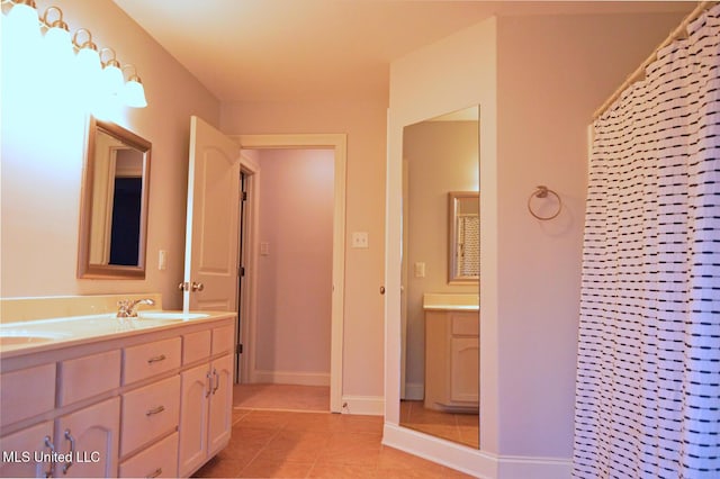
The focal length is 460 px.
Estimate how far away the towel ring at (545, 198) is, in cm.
237.7
